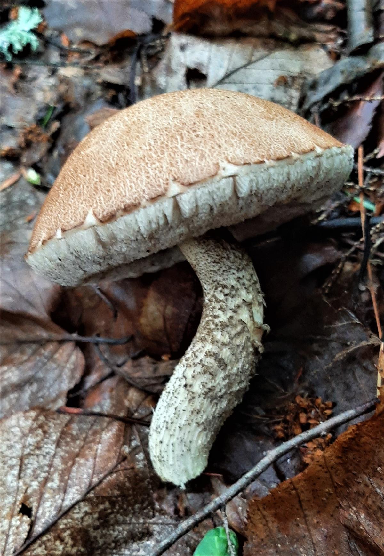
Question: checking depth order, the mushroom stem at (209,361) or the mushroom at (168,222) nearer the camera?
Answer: The mushroom sits closer.

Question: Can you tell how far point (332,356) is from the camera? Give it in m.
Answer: Maybe 0.160 metres.

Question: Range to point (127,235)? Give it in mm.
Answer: Somewhere near 123 millimetres.

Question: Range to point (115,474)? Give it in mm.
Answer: Estimated at 157 millimetres.

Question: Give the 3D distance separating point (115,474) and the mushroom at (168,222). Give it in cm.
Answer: Roughly 8.6 centimetres.

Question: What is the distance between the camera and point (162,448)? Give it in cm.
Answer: It's about 15.3 centimetres away.

